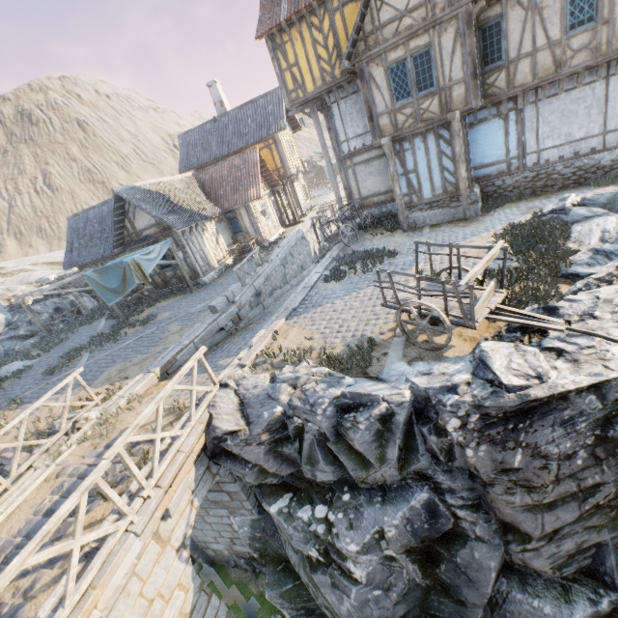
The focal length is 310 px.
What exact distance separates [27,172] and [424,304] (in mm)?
96008

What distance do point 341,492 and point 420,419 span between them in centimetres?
259

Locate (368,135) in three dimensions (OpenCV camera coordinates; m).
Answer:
(2.96, -8.65, 15.41)

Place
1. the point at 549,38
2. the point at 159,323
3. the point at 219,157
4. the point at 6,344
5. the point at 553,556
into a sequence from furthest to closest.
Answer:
1. the point at 219,157
2. the point at 6,344
3. the point at 159,323
4. the point at 549,38
5. the point at 553,556

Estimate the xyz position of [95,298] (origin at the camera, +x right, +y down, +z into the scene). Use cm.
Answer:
(-1694, -80, 2447)

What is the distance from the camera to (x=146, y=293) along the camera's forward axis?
20.2 m

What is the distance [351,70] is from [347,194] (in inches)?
231

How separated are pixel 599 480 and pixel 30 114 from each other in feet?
380

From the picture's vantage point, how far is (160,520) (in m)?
5.62

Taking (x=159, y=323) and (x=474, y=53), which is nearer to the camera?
(x=474, y=53)

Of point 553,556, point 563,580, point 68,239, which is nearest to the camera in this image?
point 553,556

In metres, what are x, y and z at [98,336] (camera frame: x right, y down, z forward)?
(-10.39, 1.36, 15.29)

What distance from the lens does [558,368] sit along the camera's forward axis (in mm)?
4809

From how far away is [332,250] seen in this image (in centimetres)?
1574

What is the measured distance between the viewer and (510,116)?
1234 centimetres

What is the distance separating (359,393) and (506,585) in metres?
4.73

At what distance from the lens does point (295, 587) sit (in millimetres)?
7719

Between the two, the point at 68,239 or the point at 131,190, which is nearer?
the point at 131,190

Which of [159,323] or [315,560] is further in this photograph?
[159,323]

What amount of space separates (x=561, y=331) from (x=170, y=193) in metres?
20.7

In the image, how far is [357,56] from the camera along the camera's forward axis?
39.8 ft

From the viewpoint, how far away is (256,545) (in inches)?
347

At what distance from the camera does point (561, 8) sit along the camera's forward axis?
10.0 m
